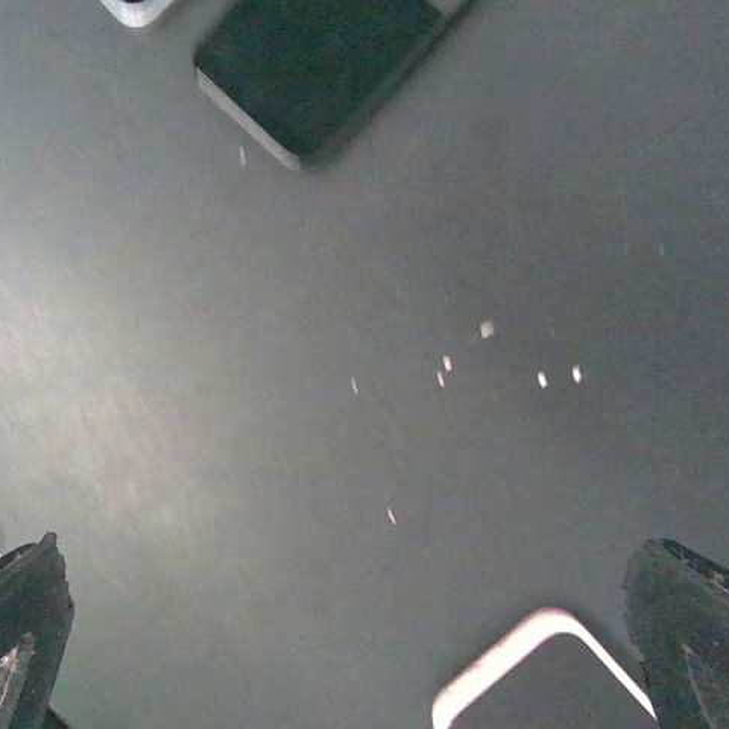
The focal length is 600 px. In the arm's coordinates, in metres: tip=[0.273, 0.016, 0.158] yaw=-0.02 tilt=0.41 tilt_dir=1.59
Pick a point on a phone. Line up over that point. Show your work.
Phone: pixel (299, 69)
Spot straight below the gripper: (351, 431)
Offset right in the image ≈ -0.020 m
Offset up in the image ≈ 0.149 m
Image right, in the arm's axes = (cos(yaw), sin(yaw)) = (cos(-0.02), sin(-0.02)) = (1.000, -0.020)
Image up, in the arm's axes = (-sin(yaw), cos(yaw)) = (0.020, 1.000)
Move = offset right × image right + offset up × image up = -0.020 × (1.000, -0.020) + 0.149 × (0.020, 1.000) = (-0.017, 0.149) m
New position = tip + move = (0.273, 0.016) + (-0.017, 0.149) = (0.256, 0.165) m
Distance to move = √((-0.017)² + 0.149²) = 0.150 m
Lined up to begin with (within 0.02 m)? 0.150 ≥ 0.02, so no
